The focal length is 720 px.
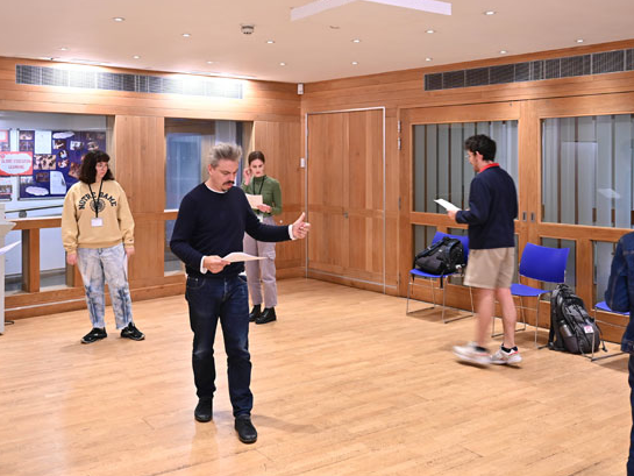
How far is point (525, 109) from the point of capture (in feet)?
24.3

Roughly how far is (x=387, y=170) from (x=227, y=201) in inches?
198

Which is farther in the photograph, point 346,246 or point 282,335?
point 346,246

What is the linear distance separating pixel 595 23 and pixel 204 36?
3319 mm

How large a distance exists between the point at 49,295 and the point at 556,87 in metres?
5.84

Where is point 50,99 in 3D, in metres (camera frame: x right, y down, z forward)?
(-2.95, -1.53, 7.85)

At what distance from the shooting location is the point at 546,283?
731 cm

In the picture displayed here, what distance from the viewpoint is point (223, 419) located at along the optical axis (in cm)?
461

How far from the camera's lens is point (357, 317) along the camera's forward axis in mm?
7776

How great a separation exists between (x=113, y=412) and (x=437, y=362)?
8.80 feet

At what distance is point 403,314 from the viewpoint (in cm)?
793

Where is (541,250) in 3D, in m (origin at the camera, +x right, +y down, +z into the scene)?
(2.15, 0.12, 6.92)

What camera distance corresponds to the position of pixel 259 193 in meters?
7.32

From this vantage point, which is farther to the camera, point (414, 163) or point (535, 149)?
point (414, 163)

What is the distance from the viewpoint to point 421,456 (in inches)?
160

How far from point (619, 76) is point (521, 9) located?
5.96 feet

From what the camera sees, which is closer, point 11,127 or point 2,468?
point 2,468

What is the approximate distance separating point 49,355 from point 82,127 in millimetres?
3260

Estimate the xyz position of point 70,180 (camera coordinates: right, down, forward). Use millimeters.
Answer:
(-2904, -671, 8364)

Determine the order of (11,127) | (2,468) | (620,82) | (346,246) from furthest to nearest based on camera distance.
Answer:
(346,246) > (11,127) > (620,82) > (2,468)

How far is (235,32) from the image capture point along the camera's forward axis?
6.16m

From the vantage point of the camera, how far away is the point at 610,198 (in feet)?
22.5

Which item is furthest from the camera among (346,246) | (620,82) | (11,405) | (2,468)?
(346,246)
